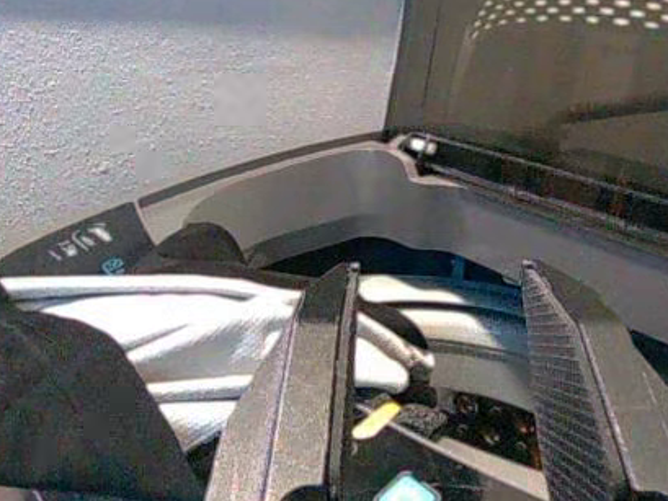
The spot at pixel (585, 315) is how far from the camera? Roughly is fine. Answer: 3 inches
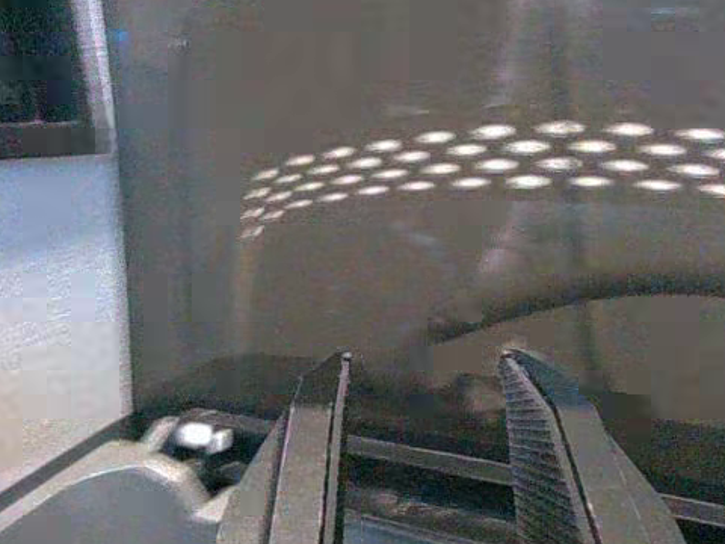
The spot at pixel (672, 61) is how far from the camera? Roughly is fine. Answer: 11 inches
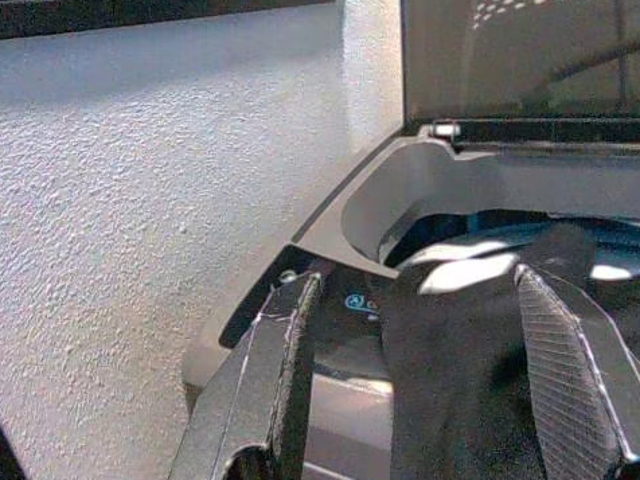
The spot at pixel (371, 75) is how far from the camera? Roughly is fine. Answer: 32 inches
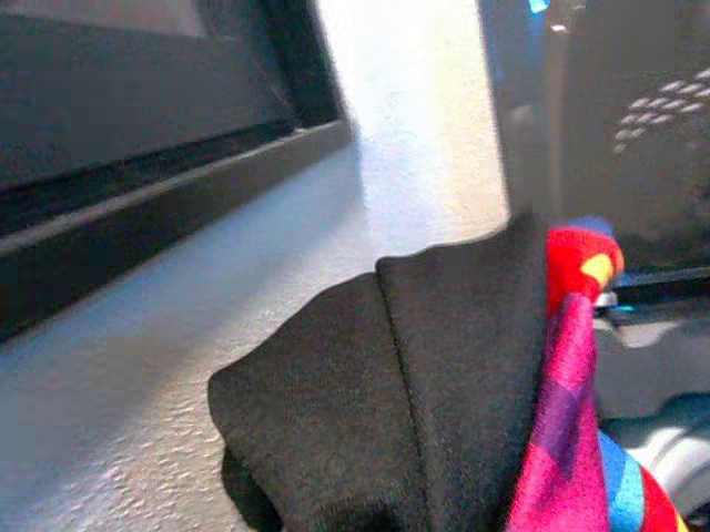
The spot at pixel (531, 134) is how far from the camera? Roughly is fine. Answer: 15 inches
